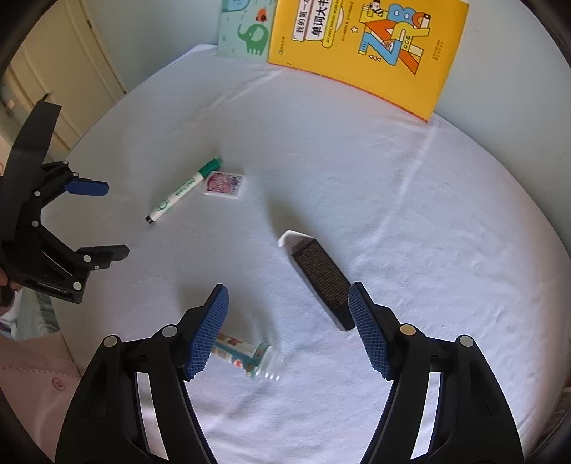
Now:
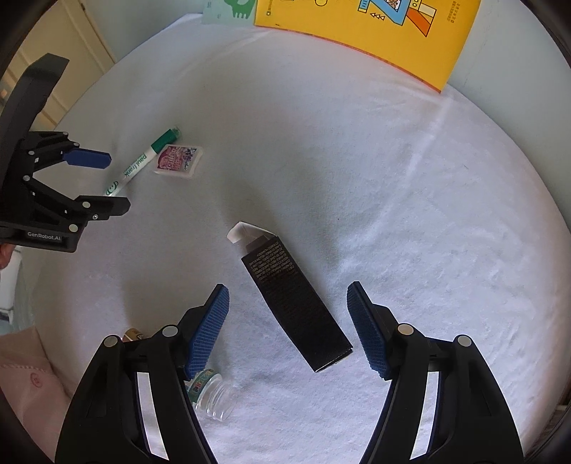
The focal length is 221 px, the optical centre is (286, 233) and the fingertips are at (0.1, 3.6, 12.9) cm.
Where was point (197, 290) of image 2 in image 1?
[250, 284]
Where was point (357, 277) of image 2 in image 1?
[367, 268]
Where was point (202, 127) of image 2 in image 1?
[242, 158]
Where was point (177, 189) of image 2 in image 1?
[227, 207]
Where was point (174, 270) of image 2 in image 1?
[229, 270]
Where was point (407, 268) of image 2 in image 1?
[404, 260]
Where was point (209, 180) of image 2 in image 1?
[254, 201]
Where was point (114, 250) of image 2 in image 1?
[168, 256]
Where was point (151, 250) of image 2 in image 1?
[207, 255]
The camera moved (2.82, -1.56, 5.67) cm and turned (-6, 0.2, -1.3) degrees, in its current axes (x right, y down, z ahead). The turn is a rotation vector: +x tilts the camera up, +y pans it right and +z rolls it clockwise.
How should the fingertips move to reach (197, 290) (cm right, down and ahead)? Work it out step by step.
Match in image 1: (250, 284)
Lens distortion: too large to triangulate
Depth by eye ≈ 14.1 cm
Right of the camera ≈ -6.2 cm
Down from the camera ≈ 4.0 cm
Offset = (right, down, depth) - fingertips = (-6.2, 4.0, 14.1) - (0.1, 3.6, 12.9) = (-6.3, 0.4, 1.2) cm
Between the fingers? no
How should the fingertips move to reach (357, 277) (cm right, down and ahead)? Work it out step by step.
Match in image 1: (367, 268)
Lens distortion: small
Corrected for the turn = (367, 268) rotated by (6, -0.2, 1.3) degrees = (365, 246)
Parallax in y = 246 - 277 = -31 px
Pixels from centre = 246 - 233 = 13 px
Depth = (focal length · move down - pixels from centre · move ahead) / parallax = (221 · (-1.56) - 13 · 5.67) / (-31) = (-344.76 - 73.71) / (-31) = -418.47 / (-31) = 13.5 cm
Right of the camera ≈ 4.5 cm
Down from the camera ≈ 2.8 cm
Offset = (right, down, depth) - fingertips = (4.5, 2.8, 13.5) - (0.1, 3.6, 12.9) = (4.4, -0.8, 0.6) cm
Between the fingers? maybe
